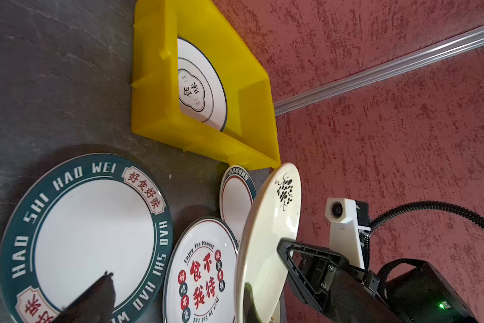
The way the white plate located at (200, 287) must go, vertically in the frame, to land at the teal-rimmed plate located at (87, 236) is up.
With the teal-rimmed plate located at (87, 236) as the reference, the white plate located at (200, 287) lies to the right in the picture.
depth from camera, the white plate located at (200, 287) vs the teal-rimmed plate located at (87, 236): farther
